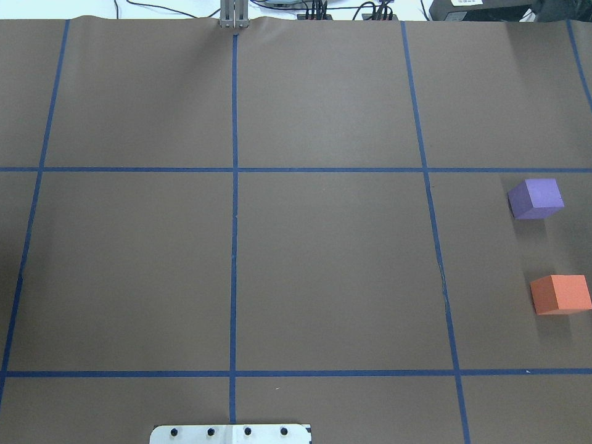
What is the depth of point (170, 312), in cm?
79.5
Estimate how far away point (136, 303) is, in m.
0.800
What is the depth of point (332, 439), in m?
0.721
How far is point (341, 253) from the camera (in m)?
0.840
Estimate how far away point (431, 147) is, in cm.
93.0
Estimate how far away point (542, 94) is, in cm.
98.0
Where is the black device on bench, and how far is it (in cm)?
(513, 10), 113.3 cm
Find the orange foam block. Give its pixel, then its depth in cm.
(553, 294), 76.0 cm
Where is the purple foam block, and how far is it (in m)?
(531, 199), 0.827 m
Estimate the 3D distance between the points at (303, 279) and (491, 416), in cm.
39.3
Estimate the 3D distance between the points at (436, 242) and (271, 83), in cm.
49.9
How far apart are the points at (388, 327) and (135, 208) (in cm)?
54.1
